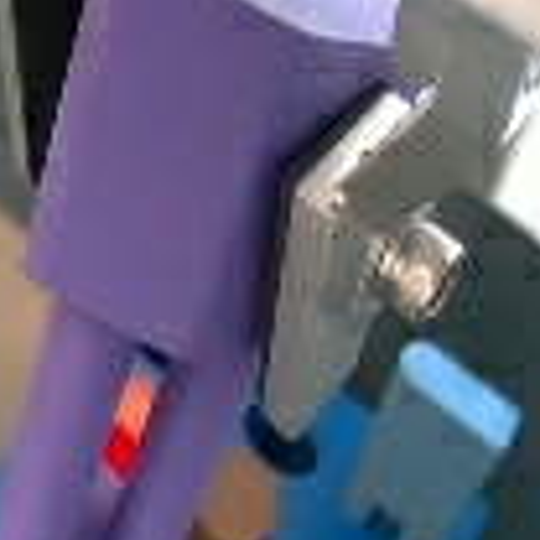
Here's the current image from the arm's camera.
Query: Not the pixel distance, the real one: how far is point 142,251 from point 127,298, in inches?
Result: I get 0.3 in.
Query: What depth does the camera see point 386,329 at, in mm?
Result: About 494 mm.
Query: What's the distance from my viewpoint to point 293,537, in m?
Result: Close to 0.431 m.
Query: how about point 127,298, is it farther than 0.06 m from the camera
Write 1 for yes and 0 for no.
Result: 1
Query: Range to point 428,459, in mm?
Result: About 387 mm from the camera.
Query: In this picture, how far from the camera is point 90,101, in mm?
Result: Around 120 mm.
